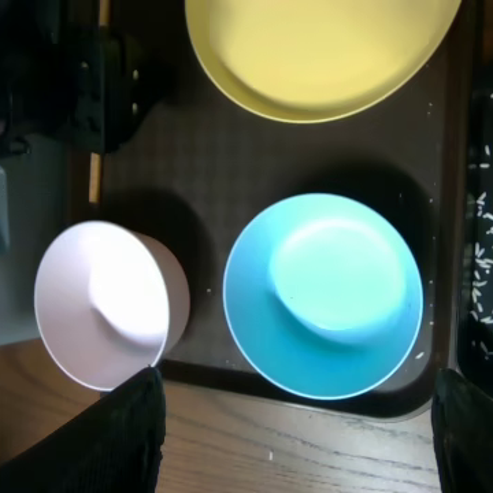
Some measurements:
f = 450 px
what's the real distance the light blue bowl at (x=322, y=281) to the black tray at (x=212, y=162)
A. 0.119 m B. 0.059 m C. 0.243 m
A. 0.119 m
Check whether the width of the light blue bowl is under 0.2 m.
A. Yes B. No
A. Yes
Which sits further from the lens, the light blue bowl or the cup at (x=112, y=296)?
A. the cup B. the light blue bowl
A. the cup
